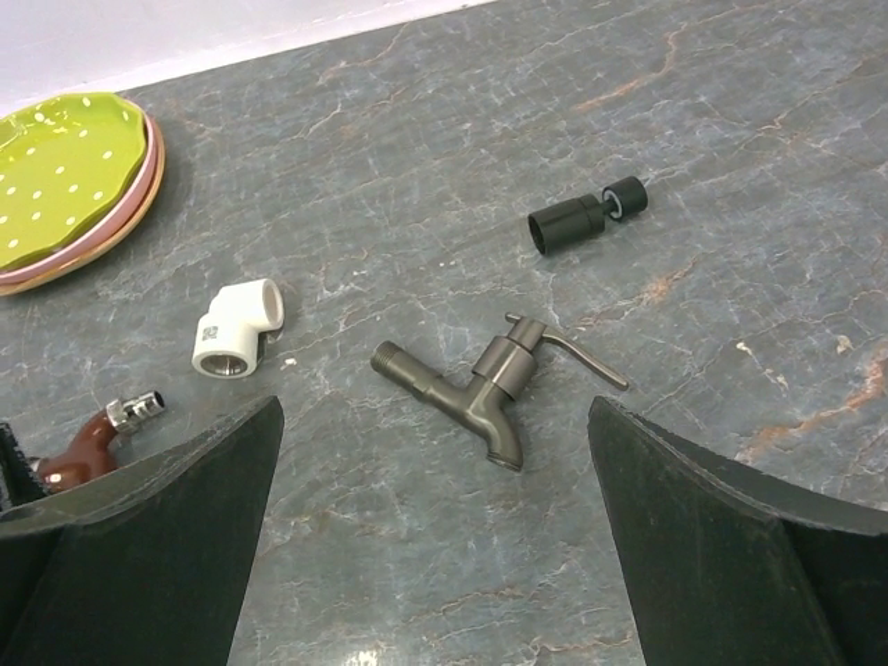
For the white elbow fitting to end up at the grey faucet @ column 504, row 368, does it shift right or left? right
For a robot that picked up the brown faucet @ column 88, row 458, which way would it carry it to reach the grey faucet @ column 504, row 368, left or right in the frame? right
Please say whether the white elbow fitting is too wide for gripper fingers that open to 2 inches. nope
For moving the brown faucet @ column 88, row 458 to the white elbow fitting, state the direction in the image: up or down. up
